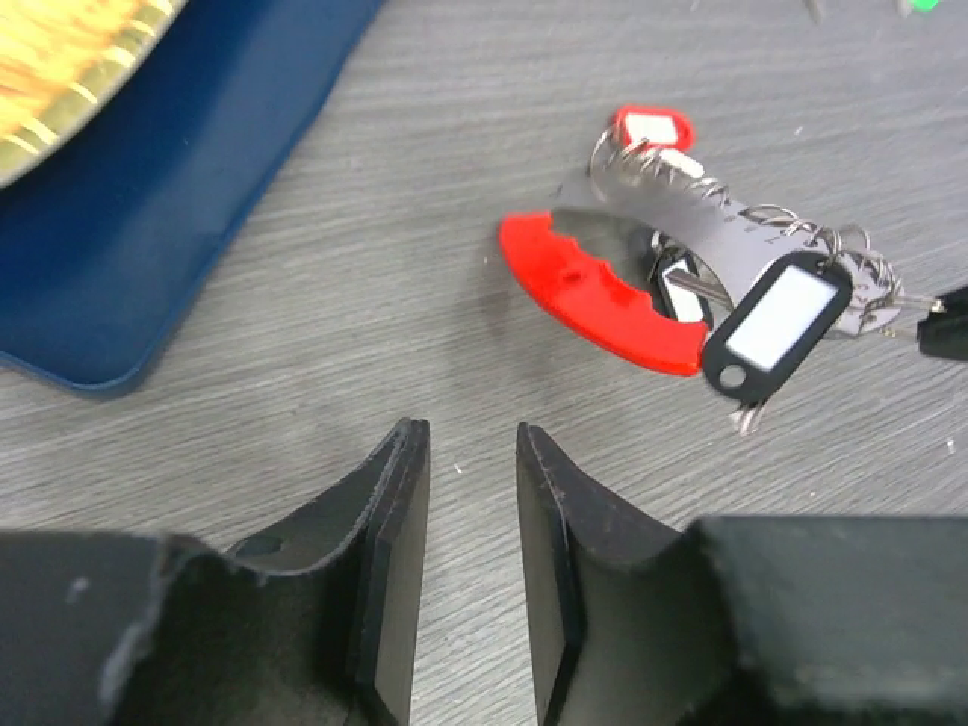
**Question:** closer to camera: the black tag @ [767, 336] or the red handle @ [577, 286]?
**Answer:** The black tag

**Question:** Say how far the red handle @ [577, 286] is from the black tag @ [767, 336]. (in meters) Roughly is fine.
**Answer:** 0.06 meters

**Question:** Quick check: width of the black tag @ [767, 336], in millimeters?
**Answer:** 24 millimeters

